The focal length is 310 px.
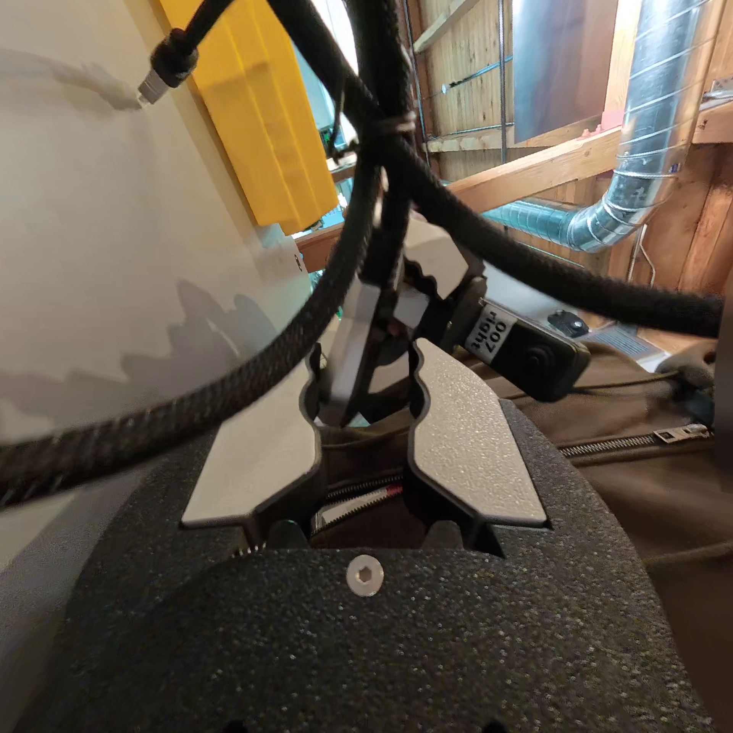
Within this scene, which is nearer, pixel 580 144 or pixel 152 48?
pixel 152 48

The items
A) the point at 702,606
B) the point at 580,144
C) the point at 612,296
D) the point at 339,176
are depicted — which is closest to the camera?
the point at 612,296

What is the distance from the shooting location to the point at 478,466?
0.072 meters

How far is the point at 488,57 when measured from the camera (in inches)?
135.87

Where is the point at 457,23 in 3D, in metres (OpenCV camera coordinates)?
(1.113, -4.195, 3.761)

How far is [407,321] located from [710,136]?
2.308 m

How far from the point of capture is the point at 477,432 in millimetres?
81

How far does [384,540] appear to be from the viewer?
0.675ft

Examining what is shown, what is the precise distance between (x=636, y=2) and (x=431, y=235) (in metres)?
2.454

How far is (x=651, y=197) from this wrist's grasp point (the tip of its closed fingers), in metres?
2.053

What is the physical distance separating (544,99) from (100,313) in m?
2.412

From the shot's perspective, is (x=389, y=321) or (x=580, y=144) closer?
(x=389, y=321)

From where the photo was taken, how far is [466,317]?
0.225 meters

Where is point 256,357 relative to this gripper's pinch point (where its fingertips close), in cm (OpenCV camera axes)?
(-2.1, 0.8, -8.4)

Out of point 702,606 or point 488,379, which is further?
point 488,379

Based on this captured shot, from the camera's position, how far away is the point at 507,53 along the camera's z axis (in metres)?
2.977

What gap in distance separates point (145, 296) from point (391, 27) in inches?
5.24

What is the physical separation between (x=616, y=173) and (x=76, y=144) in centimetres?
213.3

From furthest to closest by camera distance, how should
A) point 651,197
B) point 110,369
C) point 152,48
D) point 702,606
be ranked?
1. point 651,197
2. point 152,48
3. point 702,606
4. point 110,369

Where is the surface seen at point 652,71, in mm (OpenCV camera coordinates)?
(1153, -1190, 1239)

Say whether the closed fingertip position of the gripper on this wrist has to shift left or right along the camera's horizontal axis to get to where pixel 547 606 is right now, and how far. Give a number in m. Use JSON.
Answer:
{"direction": "right", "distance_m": 0.028}

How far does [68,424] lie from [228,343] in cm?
11.8

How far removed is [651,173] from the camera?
4.605ft

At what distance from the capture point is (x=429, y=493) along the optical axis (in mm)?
69

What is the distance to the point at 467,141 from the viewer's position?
3927 mm

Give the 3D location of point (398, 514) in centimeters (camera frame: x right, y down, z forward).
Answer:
(2.2, 10.2, 21.3)

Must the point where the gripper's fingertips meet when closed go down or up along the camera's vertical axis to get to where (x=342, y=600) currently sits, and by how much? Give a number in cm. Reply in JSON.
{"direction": "down", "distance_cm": 4.5}
